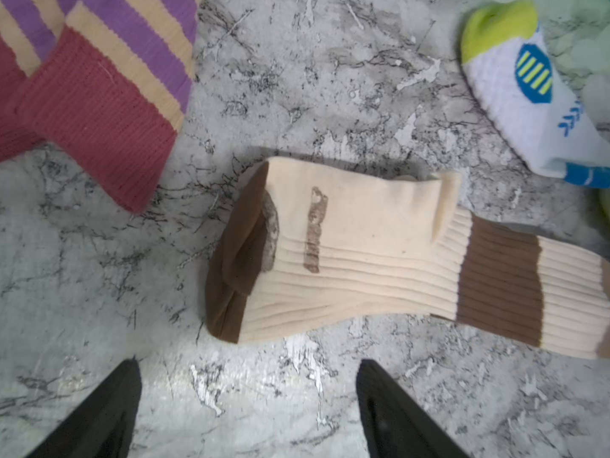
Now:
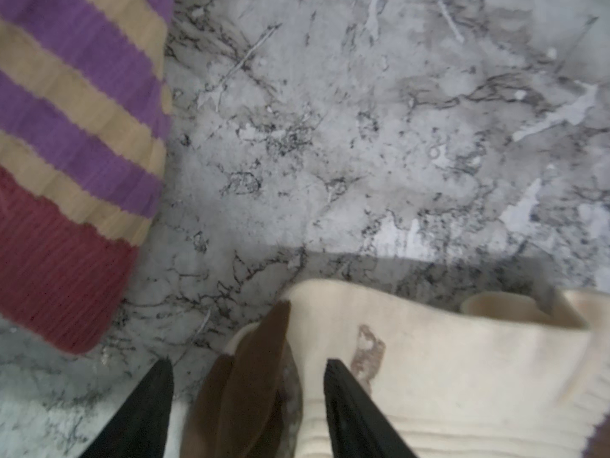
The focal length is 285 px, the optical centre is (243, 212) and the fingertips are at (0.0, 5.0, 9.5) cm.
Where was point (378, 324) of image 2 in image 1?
[323, 185]
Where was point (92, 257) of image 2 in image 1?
[152, 132]
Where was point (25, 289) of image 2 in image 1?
[106, 153]
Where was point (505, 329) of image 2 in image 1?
[394, 183]
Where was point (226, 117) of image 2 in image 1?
[222, 65]
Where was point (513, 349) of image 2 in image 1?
[400, 195]
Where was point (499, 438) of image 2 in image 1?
[401, 263]
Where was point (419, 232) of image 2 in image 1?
[348, 144]
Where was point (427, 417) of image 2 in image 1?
[356, 248]
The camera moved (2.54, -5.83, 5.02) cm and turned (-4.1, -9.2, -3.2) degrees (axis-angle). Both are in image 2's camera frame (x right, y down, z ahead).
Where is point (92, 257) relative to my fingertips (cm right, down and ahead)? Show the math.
Match in image 1: (152, 132)
Lens distortion: small
With the camera's turn undone = (152, 132) rotated by (4.1, 9.2, 3.2) degrees = (204, 109)
Disparity in y = 109 - 257 = -148 px
Pixels from centre = 109 - 212 = -103 px
Depth = (focal length · move down - pixels from centre · move ahead) / disparity = (285 · (-5.83) - (-103) · 5.02) / (-148) = (-1661.55 - (-517.06)) / (-148) = -1144.49 / (-148) = 7.7 cm
Right of the camera = (x - centre x) · depth / focal length = (92 - 243) · 7.7 / 285 = -4.1 cm
Down from the camera = (y - centre y) · depth / focal length = (257 - 212) · 7.7 / 285 = 1.2 cm
From the fingertips = (right, down, depth) - fingertips = (-4.1, 1.2, 7.7) - (0.0, 5.0, 9.5) = (-4.1, -3.8, -1.8) cm
Between the fingers? no
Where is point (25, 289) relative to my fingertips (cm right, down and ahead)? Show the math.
Match in image 1: (106, 153)
Lens distortion: small
With the camera's turn undone = (106, 153) rotated by (4.1, 9.2, 3.2) degrees = (161, 130)
Disparity in y = 130 - 289 = -159 px
Pixels from centre = 130 - 212 = -82 px
Depth = (focal length · move down - pixels from centre · move ahead) / disparity = (285 · (-5.83) - (-82) · 5.02) / (-159) = (-1661.55 - (-411.64)) / (-159) = -1249.91 / (-159) = 7.9 cm
Right of the camera = (x - centre x) · depth / focal length = (25 - 243) · 7.9 / 285 = -6.0 cm
Down from the camera = (y - centre y) · depth / focal length = (289 - 212) · 7.9 / 285 = 2.1 cm
From the fingertips = (right, down, depth) - fingertips = (-6.0, 2.1, 7.9) - (0.0, 5.0, 9.5) = (-6.0, -2.9, -1.6) cm
Between the fingers? no
